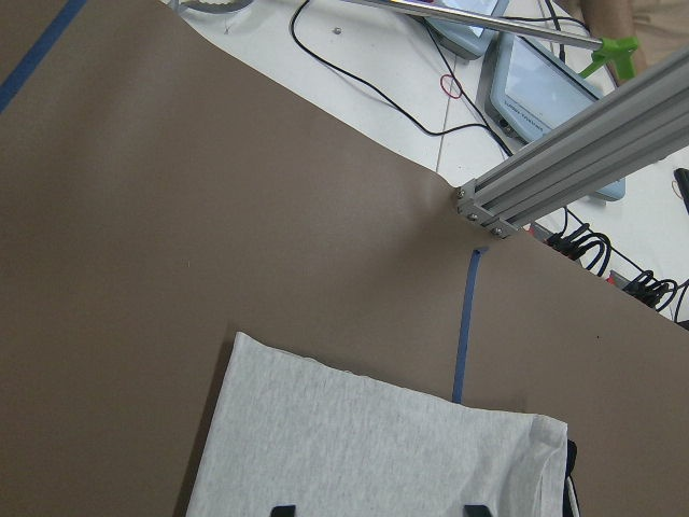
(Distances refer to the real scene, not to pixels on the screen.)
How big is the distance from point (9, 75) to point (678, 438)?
2.363ft

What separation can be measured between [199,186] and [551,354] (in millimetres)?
374

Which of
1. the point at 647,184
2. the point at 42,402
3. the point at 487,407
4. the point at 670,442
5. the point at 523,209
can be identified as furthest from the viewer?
the point at 647,184

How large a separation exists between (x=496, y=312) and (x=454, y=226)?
93mm

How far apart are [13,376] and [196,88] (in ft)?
0.81

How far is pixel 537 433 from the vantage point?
1.496ft

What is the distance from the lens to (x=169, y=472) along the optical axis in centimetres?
30.2

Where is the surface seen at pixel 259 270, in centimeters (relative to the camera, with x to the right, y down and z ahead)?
(-6.4, 0.7, 37.7)

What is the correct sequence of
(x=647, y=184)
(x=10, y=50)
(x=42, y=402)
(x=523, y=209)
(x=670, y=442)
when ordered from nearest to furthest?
(x=42, y=402)
(x=10, y=50)
(x=523, y=209)
(x=670, y=442)
(x=647, y=184)

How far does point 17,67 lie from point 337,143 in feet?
0.81

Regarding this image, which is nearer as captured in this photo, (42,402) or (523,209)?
(42,402)

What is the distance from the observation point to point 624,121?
1.198 ft

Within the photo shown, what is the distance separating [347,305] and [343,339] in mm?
29

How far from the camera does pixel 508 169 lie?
0.46m

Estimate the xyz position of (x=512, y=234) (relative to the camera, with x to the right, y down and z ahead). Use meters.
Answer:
(0.179, -0.029, 0.534)

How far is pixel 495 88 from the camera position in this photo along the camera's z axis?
29.80 inches

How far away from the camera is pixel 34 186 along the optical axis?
12.53 inches

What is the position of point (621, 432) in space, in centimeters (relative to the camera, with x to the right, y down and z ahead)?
(28.7, 17.7, 51.8)

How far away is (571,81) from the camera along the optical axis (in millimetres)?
879

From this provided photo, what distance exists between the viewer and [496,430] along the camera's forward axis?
0.43 metres

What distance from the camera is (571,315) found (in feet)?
1.77

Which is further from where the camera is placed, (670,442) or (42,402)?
(670,442)

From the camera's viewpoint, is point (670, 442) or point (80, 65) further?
point (670, 442)
